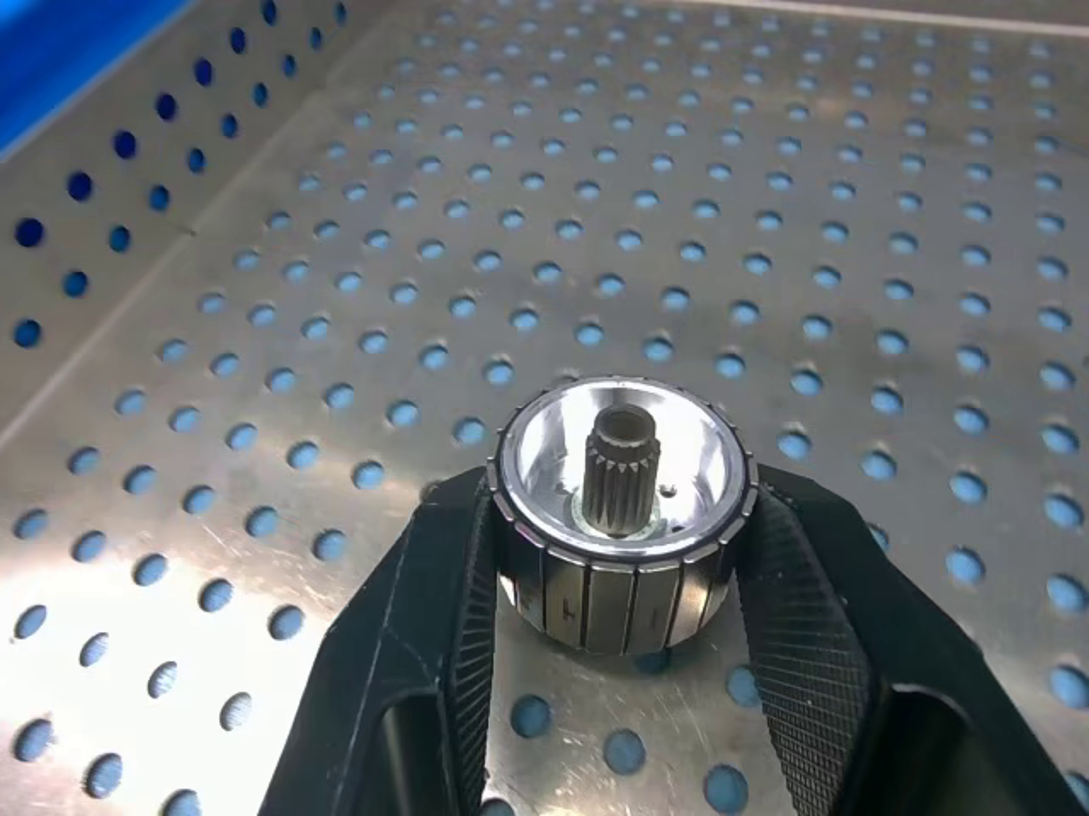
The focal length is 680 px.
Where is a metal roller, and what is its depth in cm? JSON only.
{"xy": [621, 512], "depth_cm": 9.0}
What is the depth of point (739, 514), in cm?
8.8
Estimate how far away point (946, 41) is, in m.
0.22
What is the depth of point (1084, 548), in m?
0.12
